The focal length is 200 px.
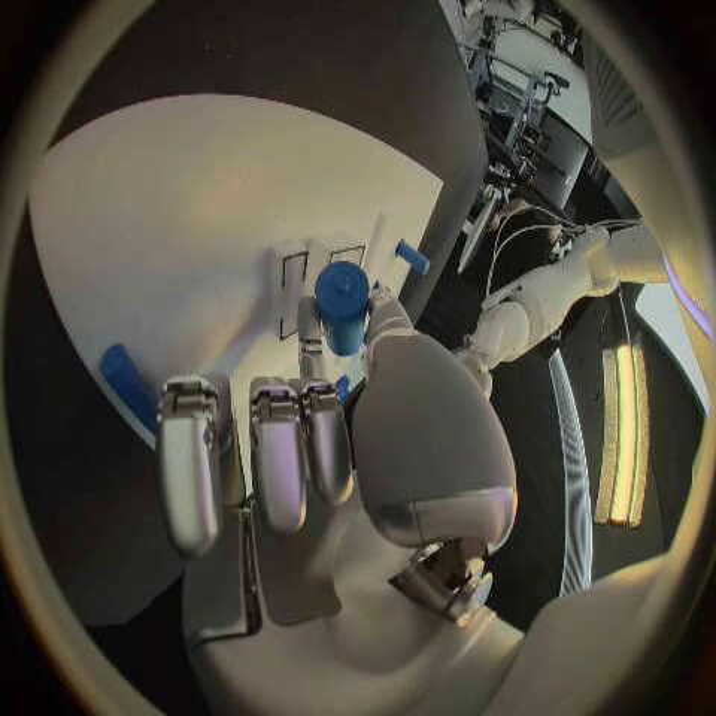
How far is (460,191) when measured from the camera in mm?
332

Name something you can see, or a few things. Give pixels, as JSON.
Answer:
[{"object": "loose blue peg", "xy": [130, 385]}, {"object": "blue cylinder", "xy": [340, 306]}]

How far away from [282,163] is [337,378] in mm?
274

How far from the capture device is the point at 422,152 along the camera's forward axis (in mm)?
164

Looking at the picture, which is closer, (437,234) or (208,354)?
(208,354)

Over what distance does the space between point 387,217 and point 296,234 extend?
0.110m

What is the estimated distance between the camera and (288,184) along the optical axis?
0.091 metres

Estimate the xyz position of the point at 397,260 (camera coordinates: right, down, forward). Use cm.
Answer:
(6.1, -10.6, 25.8)

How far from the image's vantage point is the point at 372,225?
0.565 feet

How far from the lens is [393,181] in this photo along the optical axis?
0.157m

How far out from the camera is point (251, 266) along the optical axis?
0.103 m

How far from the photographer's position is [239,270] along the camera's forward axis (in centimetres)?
9.7

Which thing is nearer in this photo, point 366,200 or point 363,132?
point 363,132

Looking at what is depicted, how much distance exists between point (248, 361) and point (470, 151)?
447mm

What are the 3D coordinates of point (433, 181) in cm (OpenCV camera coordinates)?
(10.8, -18.9, 21.7)

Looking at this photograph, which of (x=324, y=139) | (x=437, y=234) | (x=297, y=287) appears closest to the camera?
(x=324, y=139)

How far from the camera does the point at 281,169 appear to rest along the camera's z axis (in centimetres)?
8.3

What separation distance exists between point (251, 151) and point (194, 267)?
0.051 meters
